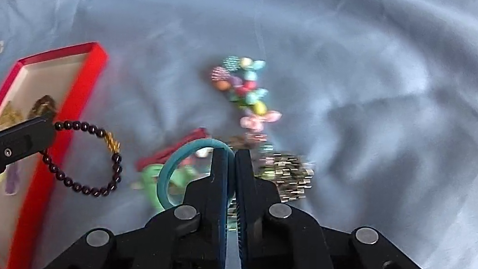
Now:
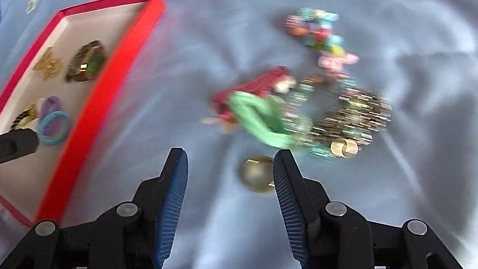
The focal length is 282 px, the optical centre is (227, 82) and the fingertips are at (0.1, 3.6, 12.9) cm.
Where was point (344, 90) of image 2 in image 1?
[262, 155]
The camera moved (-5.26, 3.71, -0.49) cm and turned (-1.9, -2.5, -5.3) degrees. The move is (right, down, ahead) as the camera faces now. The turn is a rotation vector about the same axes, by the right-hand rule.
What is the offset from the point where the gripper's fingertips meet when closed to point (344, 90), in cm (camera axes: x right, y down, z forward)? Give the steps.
Match in image 1: (262, 155)
Lens distortion: too large to triangulate
Depth by eye ≈ 18.0 cm
Right of the camera ≈ 7.9 cm
Down from the camera ≈ 0.5 cm
Offset = (right, down, depth) − fingertips = (7.9, 0.5, 18.0) − (0.1, 3.6, 12.9) = (7.8, -3.1, 5.1) cm
Between the fingers? no
